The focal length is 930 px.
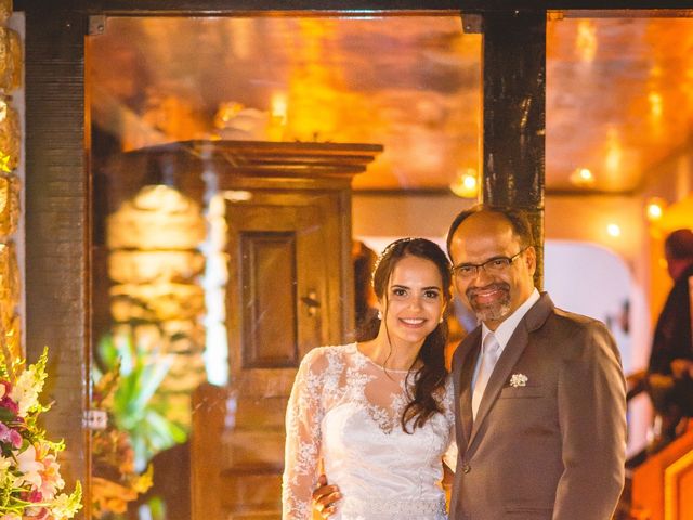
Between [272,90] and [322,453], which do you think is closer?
[322,453]

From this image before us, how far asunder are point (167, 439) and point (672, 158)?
3.00m

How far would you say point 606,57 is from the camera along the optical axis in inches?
151

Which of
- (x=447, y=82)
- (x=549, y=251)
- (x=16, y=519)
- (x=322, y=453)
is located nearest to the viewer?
(x=16, y=519)

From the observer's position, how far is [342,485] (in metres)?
2.92

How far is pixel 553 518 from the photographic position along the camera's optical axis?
2432 mm

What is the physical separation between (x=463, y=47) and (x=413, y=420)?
143cm

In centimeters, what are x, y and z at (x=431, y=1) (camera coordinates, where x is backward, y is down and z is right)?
(-329, -91, 30)

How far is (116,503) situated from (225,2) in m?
1.95

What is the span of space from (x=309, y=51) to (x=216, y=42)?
0.35 meters

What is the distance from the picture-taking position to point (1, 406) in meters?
2.36

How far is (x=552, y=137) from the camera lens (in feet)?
15.6

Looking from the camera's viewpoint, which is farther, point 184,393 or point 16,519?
point 184,393

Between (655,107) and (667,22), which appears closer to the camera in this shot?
(667,22)

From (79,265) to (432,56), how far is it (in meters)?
1.53

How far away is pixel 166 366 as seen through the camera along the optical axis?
3.68 m

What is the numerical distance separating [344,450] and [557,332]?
782mm

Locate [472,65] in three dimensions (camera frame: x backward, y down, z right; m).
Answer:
(-3.57, -0.75, 0.48)

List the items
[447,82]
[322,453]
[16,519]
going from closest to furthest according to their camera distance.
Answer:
[16,519], [322,453], [447,82]

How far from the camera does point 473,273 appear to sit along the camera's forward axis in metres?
2.72

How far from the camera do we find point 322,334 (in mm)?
3602

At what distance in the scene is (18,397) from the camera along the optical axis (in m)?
2.43

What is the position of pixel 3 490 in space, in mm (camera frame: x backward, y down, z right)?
(-2322, 576, -858)
